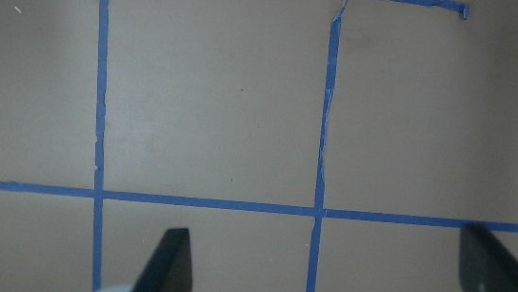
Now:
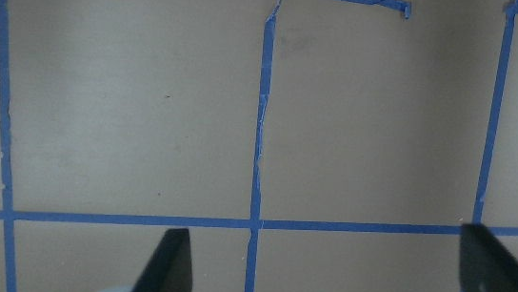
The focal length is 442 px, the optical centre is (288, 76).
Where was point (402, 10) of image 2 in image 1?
[460, 11]
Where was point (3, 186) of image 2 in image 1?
[95, 167]
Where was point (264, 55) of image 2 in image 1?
[329, 53]
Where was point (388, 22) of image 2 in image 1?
[446, 22]
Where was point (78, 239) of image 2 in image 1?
[158, 220]
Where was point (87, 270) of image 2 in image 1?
hidden
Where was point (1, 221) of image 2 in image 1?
[92, 199]
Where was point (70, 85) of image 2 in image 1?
[158, 78]
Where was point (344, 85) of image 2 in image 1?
[404, 82]
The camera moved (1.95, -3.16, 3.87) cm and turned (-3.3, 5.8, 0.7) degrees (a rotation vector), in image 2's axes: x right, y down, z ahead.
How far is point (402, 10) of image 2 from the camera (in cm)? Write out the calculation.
Same point in image 1: (460, 11)
Lens distortion: small
Without the rotation = (460, 11) rotated by (3.3, -5.8, -0.7) degrees = (411, -14)
Disparity in y = -14 - 10 = -24 px
Pixels from centre = -14 - 76 = -90 px
Depth = (focal length × move down - pixels from centre × move ahead) / disparity = (442 × (-3.16) - (-90) × 3.87) / (-24) = (-1396.72 - (-348.3)) / (-24) = -1048.42 / (-24) = 43.7 cm
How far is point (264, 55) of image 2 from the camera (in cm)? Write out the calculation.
Same point in image 1: (329, 53)
Lens distortion: small
Without the rotation = (329, 53) rotated by (3.3, -5.8, -0.7) degrees = (284, 27)
Disparity in y = 27 - 55 = -28 px
Pixels from centre = 27 - 76 = -49 px
Depth = (focal length × move down - pixels from centre × move ahead) / disparity = (442 × (-3.16) - (-49) × 3.87) / (-28) = (-1396.72 - (-189.63)) / (-28) = -1207.09 / (-28) = 43.1 cm
